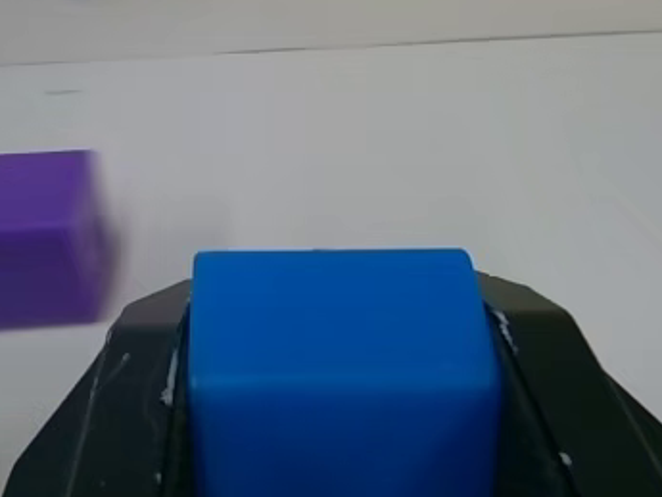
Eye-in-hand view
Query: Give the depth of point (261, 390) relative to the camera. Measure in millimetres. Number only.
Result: 68
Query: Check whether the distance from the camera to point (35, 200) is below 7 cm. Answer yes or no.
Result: no
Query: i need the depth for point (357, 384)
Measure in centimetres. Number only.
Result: 6.8
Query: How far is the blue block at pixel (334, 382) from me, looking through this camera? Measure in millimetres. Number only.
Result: 68
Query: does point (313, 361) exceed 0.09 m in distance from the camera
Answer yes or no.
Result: no
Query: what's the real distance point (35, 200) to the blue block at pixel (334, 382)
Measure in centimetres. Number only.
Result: 10.2
